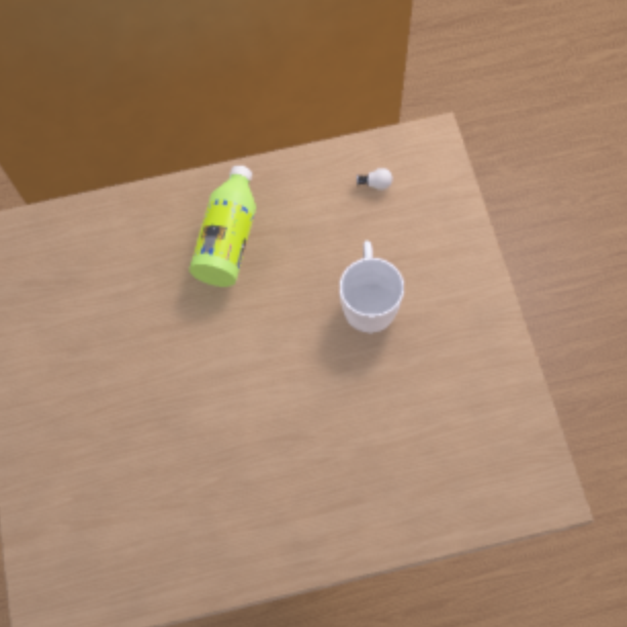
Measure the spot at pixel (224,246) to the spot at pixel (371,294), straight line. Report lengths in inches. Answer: 8.3
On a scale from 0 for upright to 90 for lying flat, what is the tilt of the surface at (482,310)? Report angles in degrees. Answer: 90
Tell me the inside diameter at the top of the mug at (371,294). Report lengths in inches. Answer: 3.1
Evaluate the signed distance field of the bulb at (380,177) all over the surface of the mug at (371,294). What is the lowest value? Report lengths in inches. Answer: 4.1
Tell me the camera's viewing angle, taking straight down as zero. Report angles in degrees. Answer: 23
